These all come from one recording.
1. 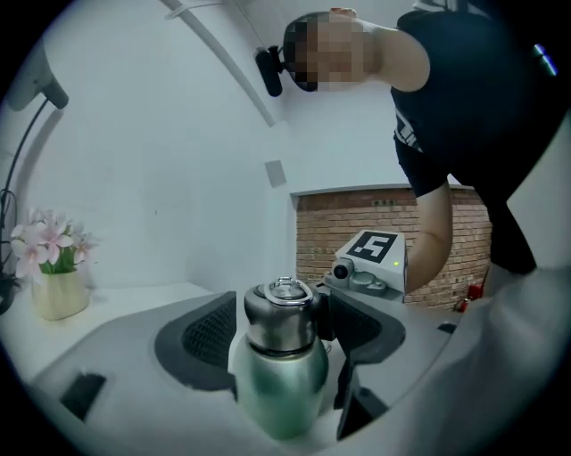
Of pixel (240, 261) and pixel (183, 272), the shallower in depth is pixel (183, 272).
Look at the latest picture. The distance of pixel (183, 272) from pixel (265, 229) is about 69.7 centimeters.
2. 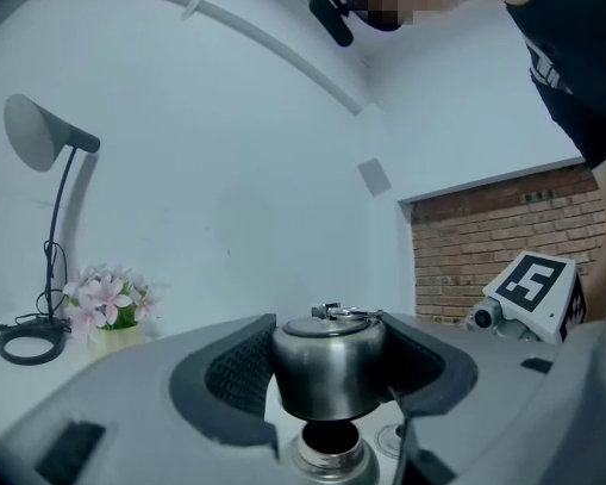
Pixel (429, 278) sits 94.9 centimeters from the camera.
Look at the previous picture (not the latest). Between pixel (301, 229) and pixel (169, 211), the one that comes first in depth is pixel (169, 211).
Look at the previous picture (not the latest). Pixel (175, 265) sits 41.7 centimeters from the camera.
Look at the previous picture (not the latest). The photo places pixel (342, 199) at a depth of 115.6 centimeters.
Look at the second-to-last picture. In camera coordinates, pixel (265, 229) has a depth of 107.7 centimeters.
